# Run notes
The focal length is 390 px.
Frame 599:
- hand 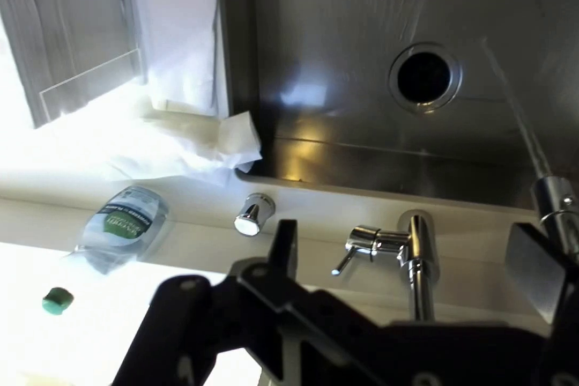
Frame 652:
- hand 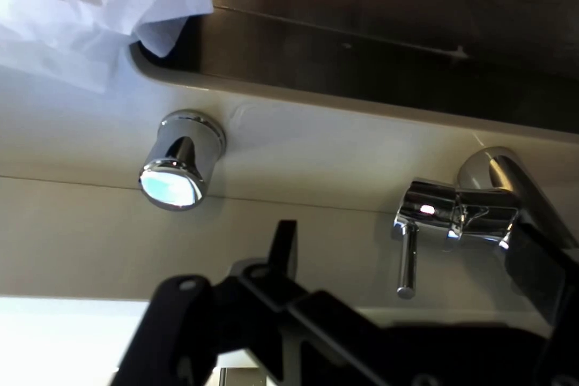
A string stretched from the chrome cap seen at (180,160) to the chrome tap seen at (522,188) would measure 24.4 cm.
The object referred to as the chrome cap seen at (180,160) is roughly 7.1 cm long.
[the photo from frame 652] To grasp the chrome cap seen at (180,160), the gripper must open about 4.0 cm.
